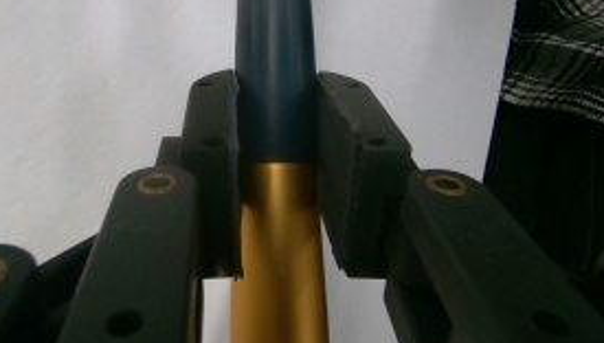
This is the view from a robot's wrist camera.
Depth-wise, which is further back, point (84, 207) or the dark blue handle at (277, 27)? Answer in a sentence.
Of point (84, 207) and the dark blue handle at (277, 27), the one sitting further away is point (84, 207).
Depth-wise, which is further back, the gold ferrule at (280, 267) or point (20, 135)? Answer in a sentence.
Of the gold ferrule at (280, 267) and point (20, 135), the one sitting further away is point (20, 135).
Depth-wise, which is further back, point (374, 163) or point (117, 25)? Answer in a sentence.
Of point (374, 163) and point (117, 25), the one sitting further away is point (117, 25).
Depth-wise, which is further back, point (374, 179) or point (45, 104)? Answer in a sentence.
Of point (374, 179) and point (45, 104), the one sitting further away is point (45, 104).
